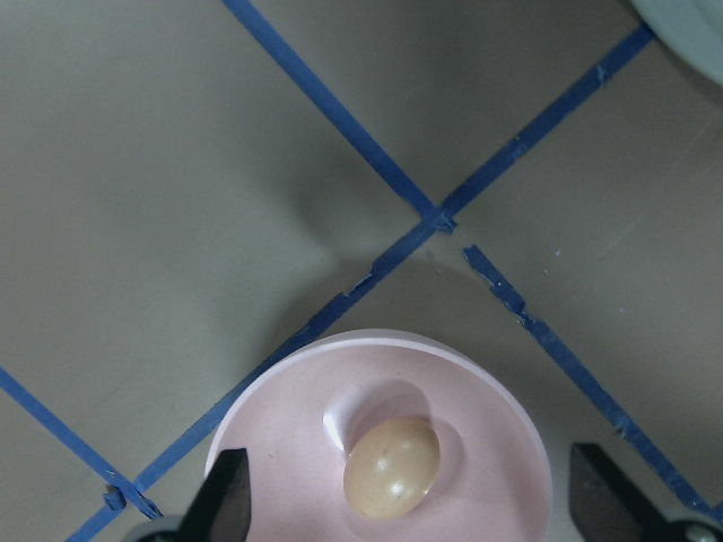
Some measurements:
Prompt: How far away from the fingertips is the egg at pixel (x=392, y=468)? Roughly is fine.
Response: 3 inches

